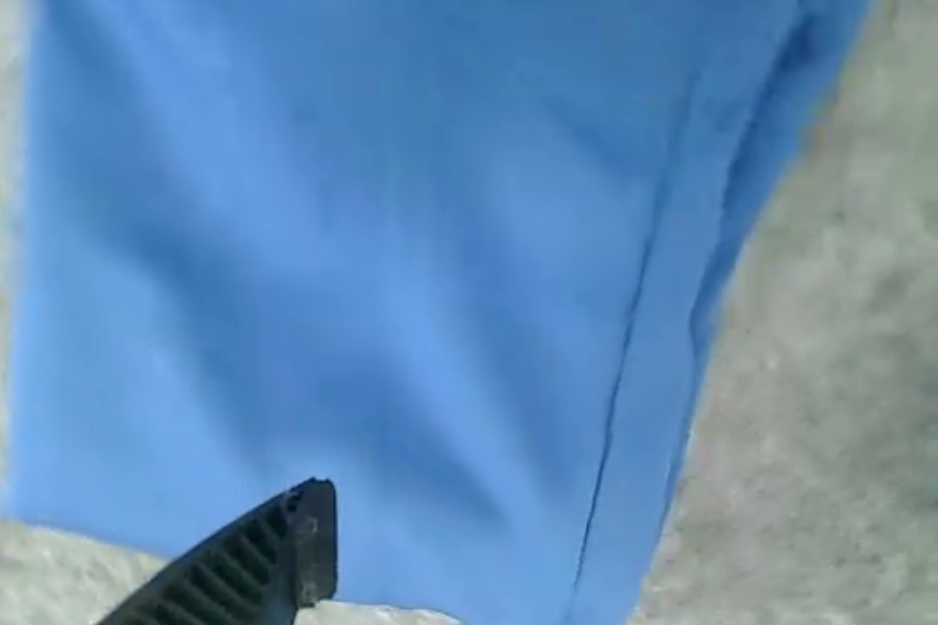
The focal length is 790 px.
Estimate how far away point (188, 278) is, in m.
0.188
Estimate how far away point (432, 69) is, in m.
0.169
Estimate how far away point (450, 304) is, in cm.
18.7
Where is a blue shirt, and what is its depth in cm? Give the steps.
Pixel: (376, 255)
Opposite edges: (17, 266), (717, 303)
Apparent span = sqrt((717 - 17)**2 + (303 - 266)**2) = 701 px
Real span ~ 16.5 cm
Distance from the camera = focal length * real span / apparent span = 790 * 16.5 / 701 = 18.6 cm
